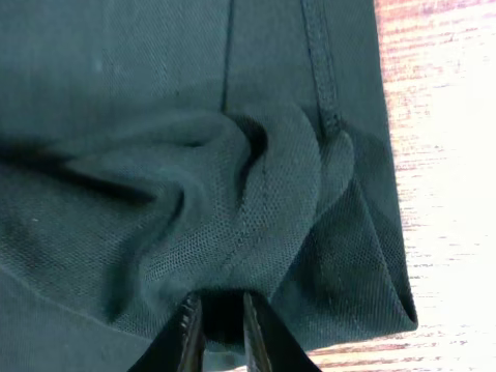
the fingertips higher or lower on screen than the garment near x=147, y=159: Lower
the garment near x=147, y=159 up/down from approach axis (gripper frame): Up 3.3 centimetres
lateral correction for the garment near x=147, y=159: Left
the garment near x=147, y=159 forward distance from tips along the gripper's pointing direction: 3.1 centimetres
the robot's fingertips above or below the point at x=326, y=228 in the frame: Below
